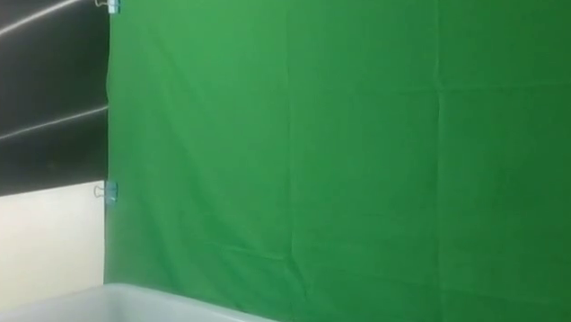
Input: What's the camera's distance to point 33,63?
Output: Roughly 119.3 cm.
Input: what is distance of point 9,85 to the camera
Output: Approximately 122.4 cm.
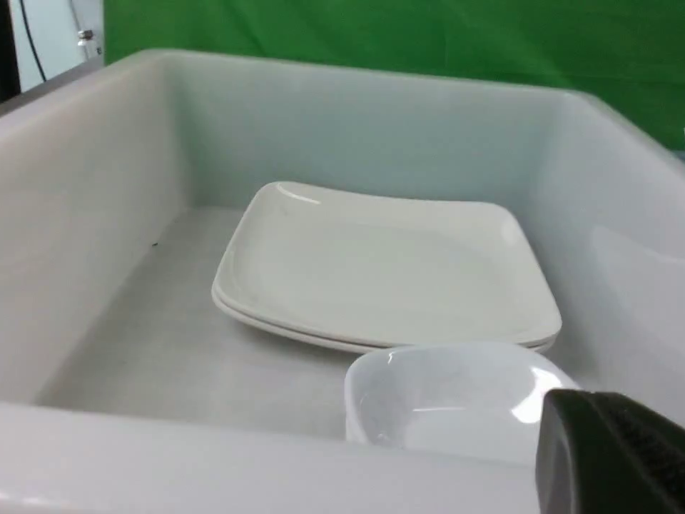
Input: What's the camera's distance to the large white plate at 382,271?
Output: Roughly 50.8 cm.
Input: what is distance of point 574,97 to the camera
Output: Approximately 55.5 cm.
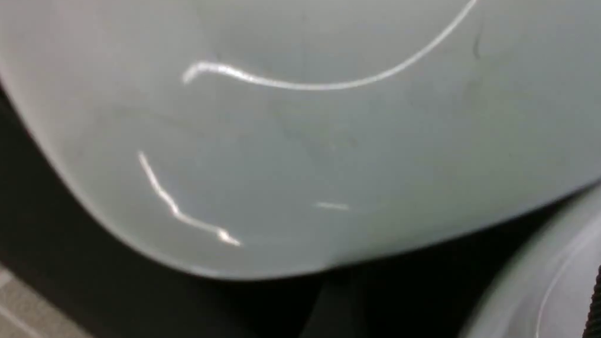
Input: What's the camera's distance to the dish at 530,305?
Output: Roughly 13.1 cm.
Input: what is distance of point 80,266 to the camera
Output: Approximately 10.1 cm.
